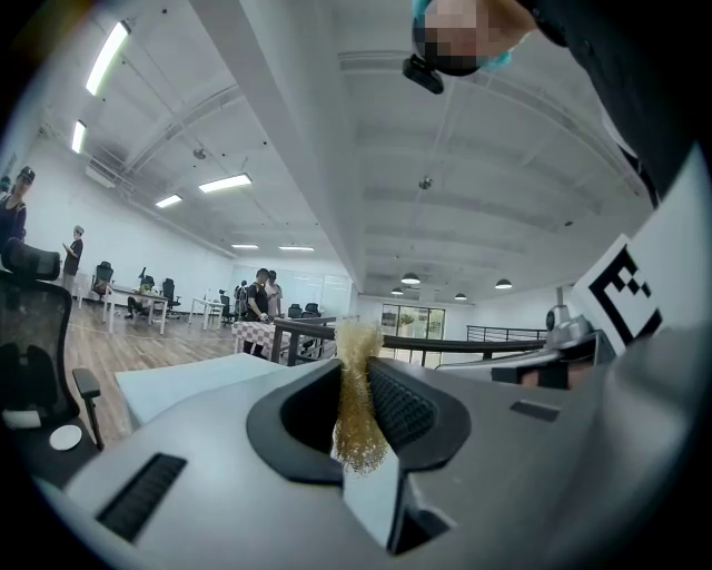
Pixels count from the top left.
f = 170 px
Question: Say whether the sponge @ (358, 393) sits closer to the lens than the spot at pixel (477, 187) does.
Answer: yes

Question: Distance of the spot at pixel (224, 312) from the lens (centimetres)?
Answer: It's about 400.7cm away.

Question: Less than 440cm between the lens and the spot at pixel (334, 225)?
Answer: yes

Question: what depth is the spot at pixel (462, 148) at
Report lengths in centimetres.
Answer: About 187.1cm.

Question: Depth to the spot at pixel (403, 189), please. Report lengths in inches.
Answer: It's about 117.8in away.

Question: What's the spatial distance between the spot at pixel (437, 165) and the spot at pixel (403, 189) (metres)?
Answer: ~0.827m

